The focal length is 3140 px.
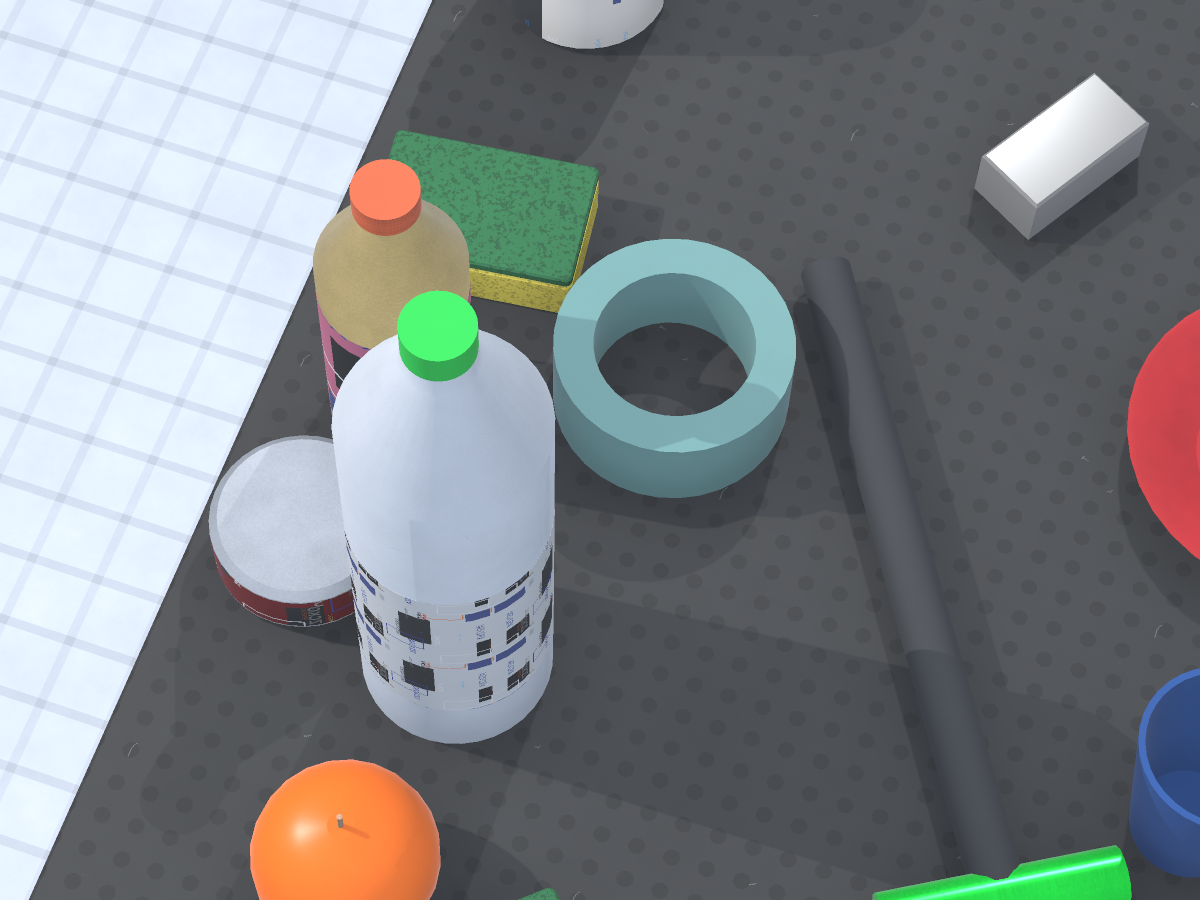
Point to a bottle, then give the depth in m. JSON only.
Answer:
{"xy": [449, 522], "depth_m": 1.216}

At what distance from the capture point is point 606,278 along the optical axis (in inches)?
58.23

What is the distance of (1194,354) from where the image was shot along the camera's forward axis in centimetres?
150.4

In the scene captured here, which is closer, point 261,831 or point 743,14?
point 261,831

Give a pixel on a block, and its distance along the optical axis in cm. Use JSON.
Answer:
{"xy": [1061, 156], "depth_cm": 153.2}

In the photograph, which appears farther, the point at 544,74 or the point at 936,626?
the point at 544,74

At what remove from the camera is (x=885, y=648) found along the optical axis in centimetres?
144.8

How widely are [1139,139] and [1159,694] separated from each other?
0.333m

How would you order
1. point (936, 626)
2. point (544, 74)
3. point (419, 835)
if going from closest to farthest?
point (419, 835)
point (936, 626)
point (544, 74)

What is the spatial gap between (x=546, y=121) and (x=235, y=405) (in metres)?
0.793

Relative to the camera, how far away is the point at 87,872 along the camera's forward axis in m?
1.393

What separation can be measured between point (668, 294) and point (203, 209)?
96.0 centimetres

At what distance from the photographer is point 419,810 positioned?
134.7cm

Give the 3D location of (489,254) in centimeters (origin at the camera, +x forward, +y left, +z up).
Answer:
(150.0, 5.3, 9.3)

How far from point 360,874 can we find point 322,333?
0.819 feet

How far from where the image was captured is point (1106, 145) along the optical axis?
153.6 centimetres

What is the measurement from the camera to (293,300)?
235.8 cm

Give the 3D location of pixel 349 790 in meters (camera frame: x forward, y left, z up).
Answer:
(1.335, 0.106, -0.145)

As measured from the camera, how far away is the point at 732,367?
1513 mm
